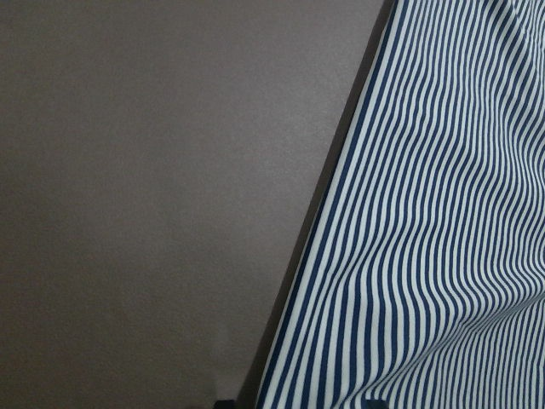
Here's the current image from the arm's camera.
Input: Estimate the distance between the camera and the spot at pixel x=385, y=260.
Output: 20 centimeters.
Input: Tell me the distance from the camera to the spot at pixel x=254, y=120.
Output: 18 centimeters.
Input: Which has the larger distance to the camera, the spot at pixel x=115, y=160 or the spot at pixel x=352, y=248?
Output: The spot at pixel x=352, y=248.
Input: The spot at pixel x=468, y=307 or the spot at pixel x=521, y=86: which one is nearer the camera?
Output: The spot at pixel x=468, y=307.
